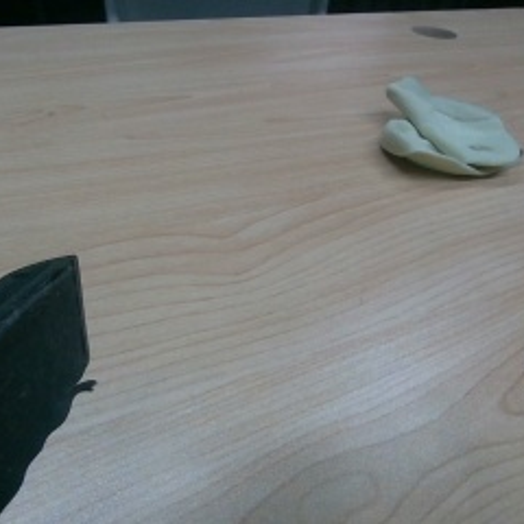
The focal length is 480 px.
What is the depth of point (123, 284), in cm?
18.9
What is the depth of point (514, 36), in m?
0.541
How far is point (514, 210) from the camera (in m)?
0.250
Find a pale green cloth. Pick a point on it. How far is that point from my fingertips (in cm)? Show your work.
Where the fingertips would meet: pixel (304, 293), depth ≈ 11.4 cm
Pale green cloth: pixel (453, 136), depth ≈ 28.8 cm
Ahead = object depth - fingertip depth = 28.8 - 11.4 = 17.4 cm
Right of the fingertips ≈ 10.5 cm
Down from the fingertips ≈ -8.4 cm
Distance = √(ahead² + right² + down²) = √(17.4² + 10.5² + (-8.4)²) = 22.0 cm
